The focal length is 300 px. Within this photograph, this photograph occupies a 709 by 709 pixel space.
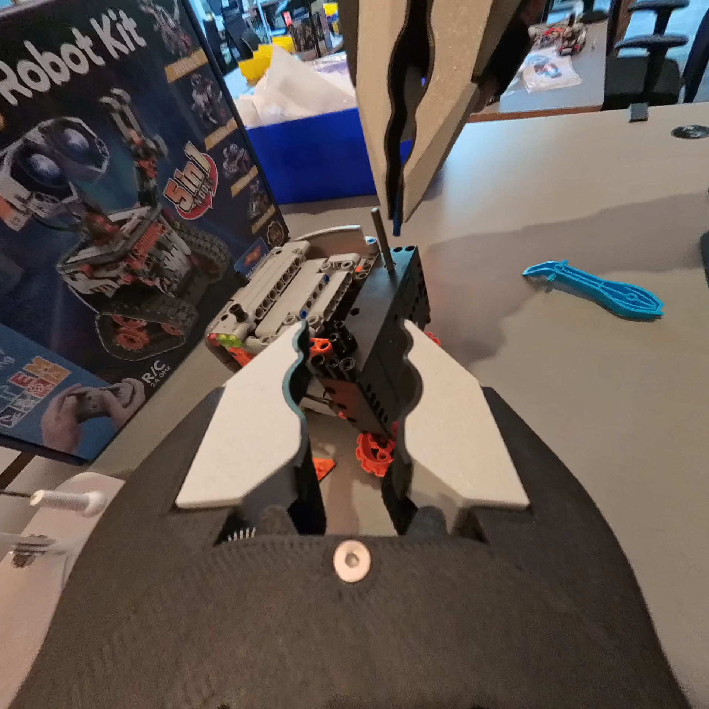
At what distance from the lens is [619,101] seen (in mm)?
1377

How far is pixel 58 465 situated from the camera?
26.2cm

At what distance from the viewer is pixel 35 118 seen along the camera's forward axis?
7.04 inches

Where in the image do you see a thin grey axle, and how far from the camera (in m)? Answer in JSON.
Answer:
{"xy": [382, 242], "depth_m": 0.168}

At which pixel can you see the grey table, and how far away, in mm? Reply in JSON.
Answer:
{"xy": [575, 383], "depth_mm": 208}

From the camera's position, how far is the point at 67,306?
213mm

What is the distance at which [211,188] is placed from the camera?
0.28 meters

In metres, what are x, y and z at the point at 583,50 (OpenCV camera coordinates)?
(1.079, -1.432, 1.403)

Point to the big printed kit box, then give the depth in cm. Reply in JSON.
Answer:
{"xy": [96, 230], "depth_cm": 21.5}

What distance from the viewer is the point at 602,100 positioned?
1090 millimetres

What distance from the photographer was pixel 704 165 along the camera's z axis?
30.4cm

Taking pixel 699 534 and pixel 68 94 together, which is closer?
pixel 699 534

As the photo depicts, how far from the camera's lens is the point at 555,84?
125.0 centimetres

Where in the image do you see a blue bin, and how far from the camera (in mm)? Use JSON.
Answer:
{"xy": [314, 157], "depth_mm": 377}

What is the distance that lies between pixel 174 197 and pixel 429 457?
0.979ft

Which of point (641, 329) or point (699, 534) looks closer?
point (699, 534)

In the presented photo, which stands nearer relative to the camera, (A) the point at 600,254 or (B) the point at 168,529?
(B) the point at 168,529

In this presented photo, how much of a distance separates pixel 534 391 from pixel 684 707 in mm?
193

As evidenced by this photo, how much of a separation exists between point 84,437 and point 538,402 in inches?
13.91

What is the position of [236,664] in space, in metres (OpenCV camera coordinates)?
(-0.015, 0.041, 0.039)

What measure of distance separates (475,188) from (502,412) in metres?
0.38
